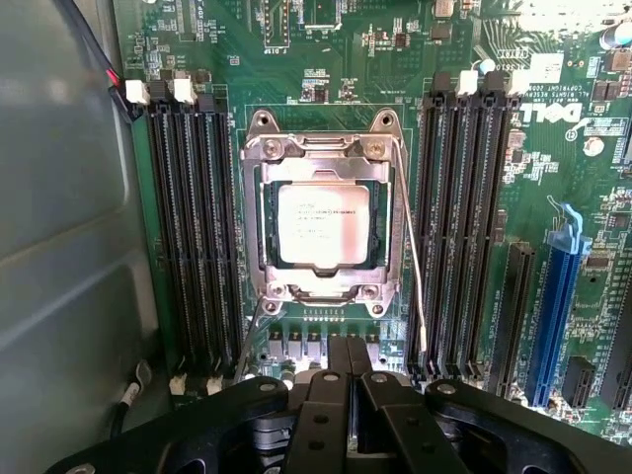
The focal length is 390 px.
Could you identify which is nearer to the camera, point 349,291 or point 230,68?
point 230,68

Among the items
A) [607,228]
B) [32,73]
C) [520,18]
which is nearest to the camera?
[32,73]

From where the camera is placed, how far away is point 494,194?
0.594ft

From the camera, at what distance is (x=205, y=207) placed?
190mm

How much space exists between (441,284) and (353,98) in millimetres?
100

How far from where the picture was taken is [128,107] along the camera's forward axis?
169mm

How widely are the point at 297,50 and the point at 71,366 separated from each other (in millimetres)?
160

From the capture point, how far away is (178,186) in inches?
7.37

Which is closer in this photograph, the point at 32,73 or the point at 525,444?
the point at 525,444

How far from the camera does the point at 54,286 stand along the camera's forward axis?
13.9 centimetres

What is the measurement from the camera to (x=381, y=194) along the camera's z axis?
0.184 metres

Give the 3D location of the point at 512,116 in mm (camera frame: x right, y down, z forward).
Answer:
(88, -56, 172)

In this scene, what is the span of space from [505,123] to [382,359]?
0.134m

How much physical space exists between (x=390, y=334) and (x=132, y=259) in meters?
0.139

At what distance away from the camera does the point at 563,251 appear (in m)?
0.181

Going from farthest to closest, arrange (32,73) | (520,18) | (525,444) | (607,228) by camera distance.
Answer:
(607,228), (520,18), (32,73), (525,444)

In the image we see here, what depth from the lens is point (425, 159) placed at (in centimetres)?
17.7

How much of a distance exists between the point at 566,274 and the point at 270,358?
0.158 m

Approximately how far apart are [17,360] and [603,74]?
0.249 meters

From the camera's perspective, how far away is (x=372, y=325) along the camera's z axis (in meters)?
0.209

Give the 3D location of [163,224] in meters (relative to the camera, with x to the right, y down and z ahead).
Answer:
(-0.076, -0.008, 0.195)

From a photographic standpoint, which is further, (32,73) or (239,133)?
(239,133)

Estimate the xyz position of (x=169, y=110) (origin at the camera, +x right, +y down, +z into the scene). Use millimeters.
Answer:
(-63, -57, 167)
